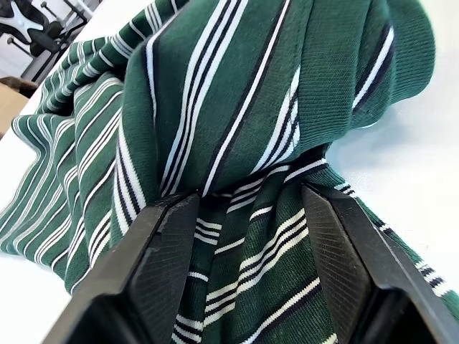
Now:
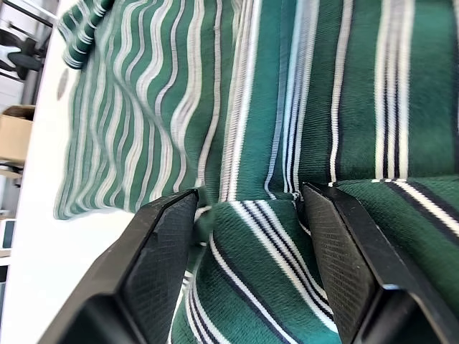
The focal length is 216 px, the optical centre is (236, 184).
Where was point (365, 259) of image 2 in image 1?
on the gripper
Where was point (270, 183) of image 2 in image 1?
moved
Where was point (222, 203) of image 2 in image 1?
moved
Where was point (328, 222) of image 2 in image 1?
on the gripper
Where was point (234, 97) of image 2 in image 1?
moved
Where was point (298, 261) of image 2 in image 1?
moved
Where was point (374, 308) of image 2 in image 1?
on the gripper
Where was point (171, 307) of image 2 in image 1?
on the gripper
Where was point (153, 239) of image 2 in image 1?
on the gripper
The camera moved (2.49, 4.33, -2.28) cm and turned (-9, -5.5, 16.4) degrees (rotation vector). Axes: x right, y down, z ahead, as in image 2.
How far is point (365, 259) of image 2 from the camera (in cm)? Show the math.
Same point in image 1: it moves with the camera, so can't triangulate
Estimated depth: about 5.3 cm
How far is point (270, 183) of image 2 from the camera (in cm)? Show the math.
Same point in image 1: it moved, so can't triangulate
Estimated depth: about 8.9 cm
